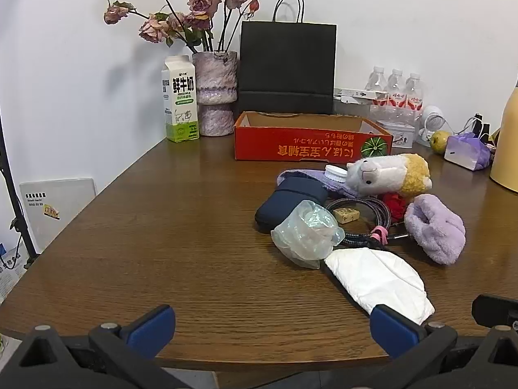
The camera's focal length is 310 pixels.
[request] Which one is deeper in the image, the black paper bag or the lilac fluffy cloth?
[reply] the black paper bag
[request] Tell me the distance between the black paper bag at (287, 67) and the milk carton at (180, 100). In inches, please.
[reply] 11.6 inches
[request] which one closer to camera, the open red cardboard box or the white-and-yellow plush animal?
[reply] the white-and-yellow plush animal
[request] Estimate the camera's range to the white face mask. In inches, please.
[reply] 10.7 inches
